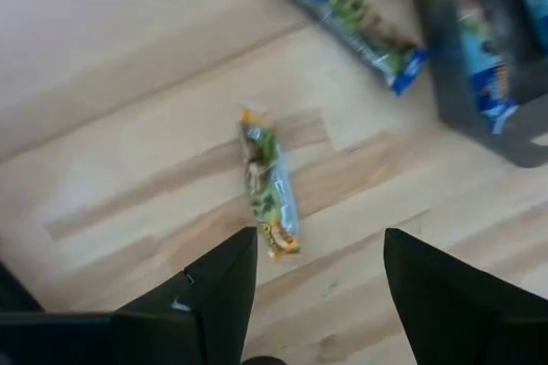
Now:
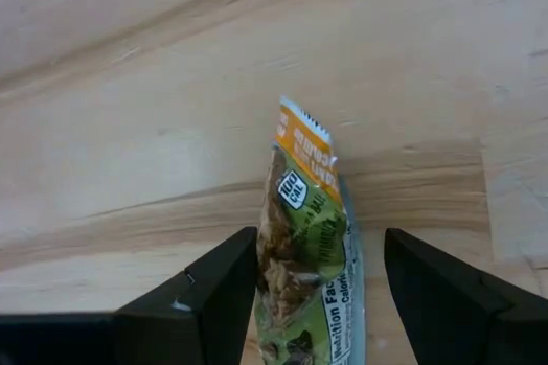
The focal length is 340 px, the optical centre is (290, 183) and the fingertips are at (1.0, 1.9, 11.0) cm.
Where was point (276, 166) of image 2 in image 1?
[244, 127]
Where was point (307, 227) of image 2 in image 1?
[263, 144]
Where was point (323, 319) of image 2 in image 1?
[276, 188]
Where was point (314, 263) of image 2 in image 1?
[267, 160]
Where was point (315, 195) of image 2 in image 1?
[264, 131]
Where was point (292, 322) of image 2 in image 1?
[263, 191]
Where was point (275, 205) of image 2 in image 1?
[249, 141]
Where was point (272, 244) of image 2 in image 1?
[250, 157]
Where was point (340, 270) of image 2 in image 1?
[278, 165]
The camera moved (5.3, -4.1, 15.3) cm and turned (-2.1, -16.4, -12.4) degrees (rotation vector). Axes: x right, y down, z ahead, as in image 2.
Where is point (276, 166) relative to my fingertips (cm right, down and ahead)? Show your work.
Match in image 1: (244, 127)
Lens distortion: small
With the camera's turn undone = (244, 127) rotated by (2.1, 16.4, 12.4) degrees = (356, 116)
Parallax in x = 356 − 276 = 80 px
Pixels from centre = 356 − 290 = 66 px
Depth = (focal length × move right − pixels from centre × move ahead) / parallax = (340 × 5.3 − 66 × 15.3) / 80 = (1802 − 1009.8) / 80 = 792.2 / 80 = 9.9 cm
Right of the camera = (x − centre x) × depth / focal length = (276 − 290) × 9.9 / 340 = -0.4 cm
Down from the camera = (y − centre y) × depth / focal length = (166 − 183) × 9.9 / 340 = -0.5 cm
Offset = (right, down, depth) − fingertips = (-0.4, -0.5, 9.9) − (1.0, 1.9, 11.0) = (-1.4, -2.4, -1.1) cm
Is that point where the fingertips would close? no
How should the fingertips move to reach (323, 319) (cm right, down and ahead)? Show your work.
Match in image 1: (276, 188)
Lens distortion: small
With the camera's turn undone = (276, 188) rotated by (2.1, 16.4, 12.4) degrees = (375, 183)
Parallax in y = 183 − 319 = -136 px
Pixels from centre = 183 − 183 = 0 px
Depth = (focal length × move down − pixels from centre × move ahead) / parallax = (340 × (-4.1) − 0 × 15.3) / (-136) = (-1394 − 0) / (-136) = -1394 / (-136) = 10.2 cm
Right of the camera = (x − centre x) × depth / focal length = (323 − 290) × 10.2 / 340 = 1.0 cm
Down from the camera = (y − centre y) × depth / focal length = (319 − 183) × 10.2 / 340 = 4.1 cm
Offset = (right, down, depth) − fingertips = (1.0, 4.1, 10.2) − (1.0, 1.9, 11.0) = (0.0, 2.2, -0.8) cm
Is that point where the fingertips would close? no
